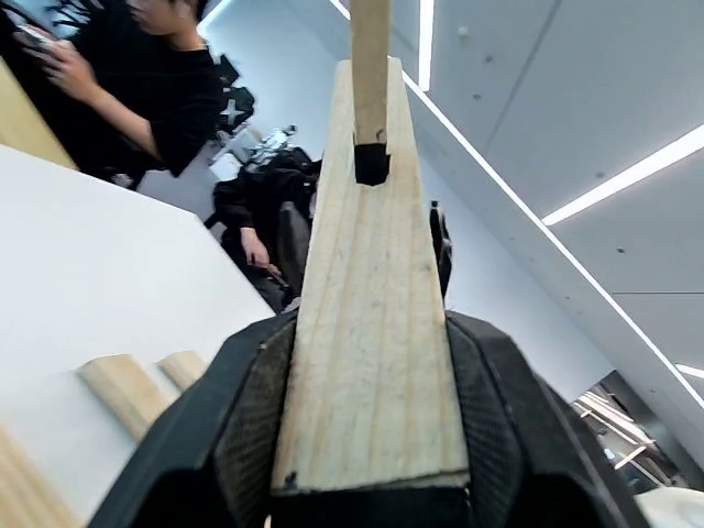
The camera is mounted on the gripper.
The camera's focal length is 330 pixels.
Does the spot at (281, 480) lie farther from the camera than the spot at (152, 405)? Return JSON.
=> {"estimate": false}
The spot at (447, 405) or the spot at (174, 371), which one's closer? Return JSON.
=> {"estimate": "spot at (447, 405)"}
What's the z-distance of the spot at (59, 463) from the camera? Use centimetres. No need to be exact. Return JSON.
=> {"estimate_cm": 23}
